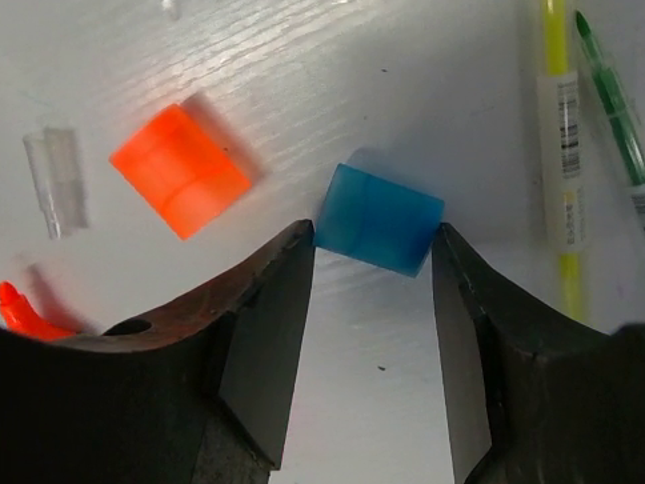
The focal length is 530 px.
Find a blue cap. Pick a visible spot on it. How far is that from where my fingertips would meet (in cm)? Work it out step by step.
Where the fingertips would meet: at (370, 237), depth ~ 14.9 cm
Blue cap: at (375, 220), depth ~ 14.5 cm
Ahead = object depth - fingertip depth = 14.5 - 14.9 = -0.4 cm
Right of the fingertips ~ 0.1 cm
Down from the fingertips ~ -0.5 cm
Total distance = sqrt(ahead**2 + right**2 + down**2) = sqrt((-0.4)**2 + 0.1**2 + (-0.5)**2) = 0.6 cm
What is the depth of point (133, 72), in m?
0.144
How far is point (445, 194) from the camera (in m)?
0.147
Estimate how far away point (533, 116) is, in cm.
13.6
